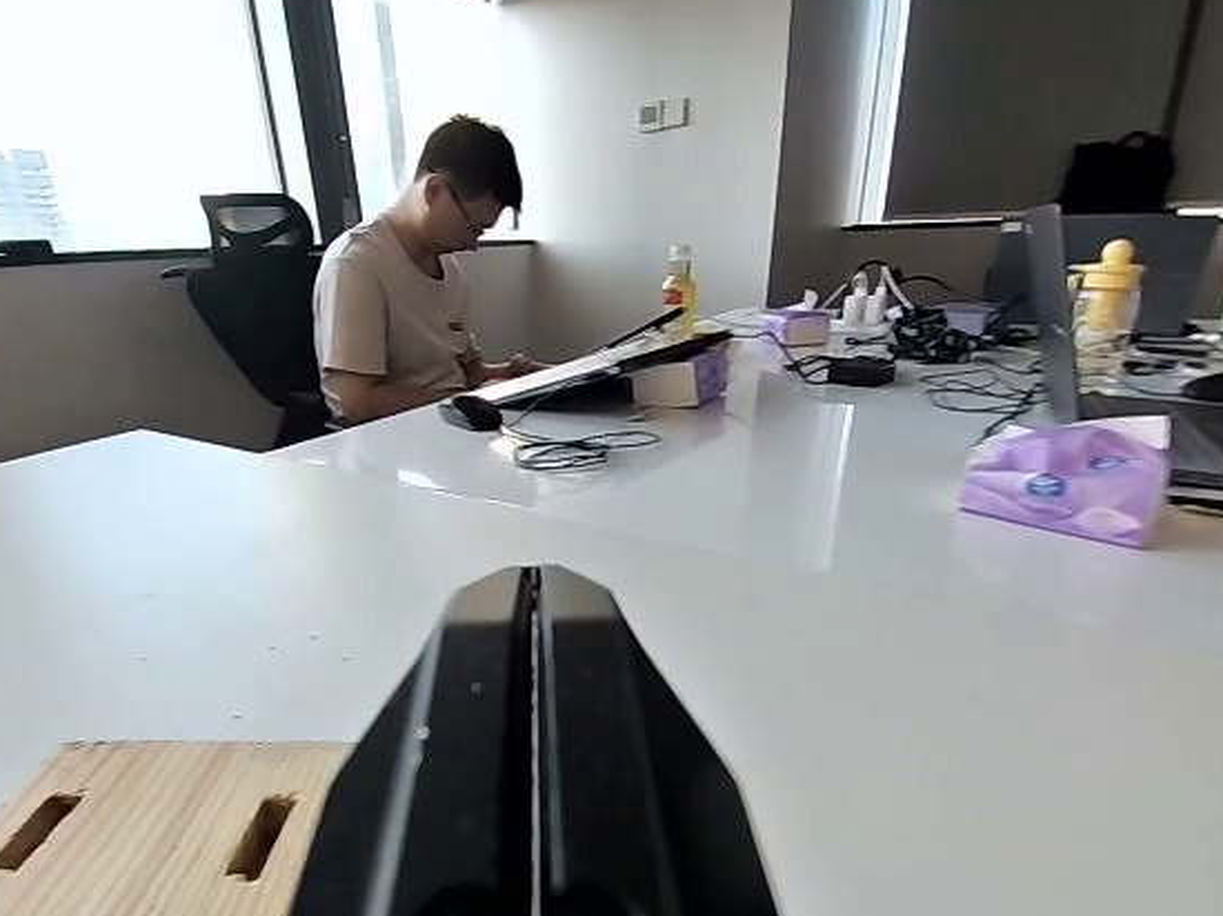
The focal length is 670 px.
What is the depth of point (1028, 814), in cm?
25.5
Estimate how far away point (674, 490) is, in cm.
60.2
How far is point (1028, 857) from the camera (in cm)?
23.8
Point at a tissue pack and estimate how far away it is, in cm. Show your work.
Position in the image: (1090, 481)
Endpoints: (1064, 425), (1064, 532)
Span in pixels = 532 - 425 = 107 px
True span ~ 7.6 cm
Depth = focal length * true span / span in pixels = 670 * 7.6 / 107 = 47.6 cm
